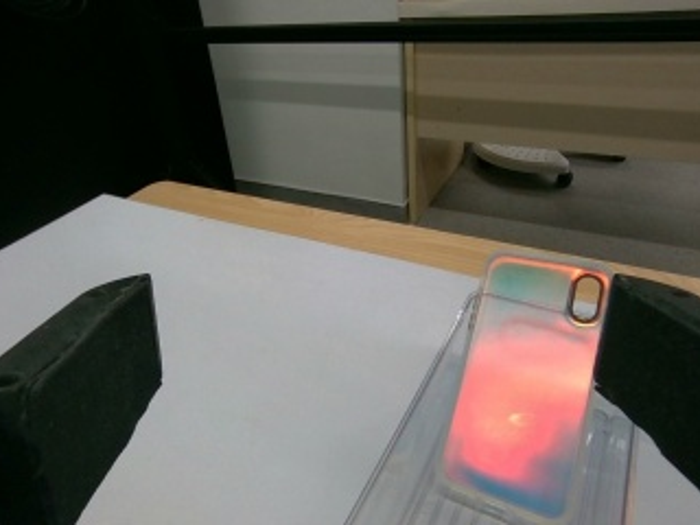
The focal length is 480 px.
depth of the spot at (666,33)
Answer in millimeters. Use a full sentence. Along the camera's viewing axis, the spot at (666,33) is 837 millimeters out.
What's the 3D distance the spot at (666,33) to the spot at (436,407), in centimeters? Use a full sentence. A straight line from the spot at (666,33) to the spot at (436,407) would be 86.7 centimeters long.
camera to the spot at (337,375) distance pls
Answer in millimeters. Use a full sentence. From the viewpoint of this photo, the spot at (337,375) is 354 millimeters away.
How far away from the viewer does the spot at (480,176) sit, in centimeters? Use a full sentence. Measured from the camera, the spot at (480,176) is 195.3 centimeters away.
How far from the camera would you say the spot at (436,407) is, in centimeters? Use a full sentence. The camera is separated from the spot at (436,407) by 32.1 centimeters.
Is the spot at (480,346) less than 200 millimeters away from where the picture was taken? No.
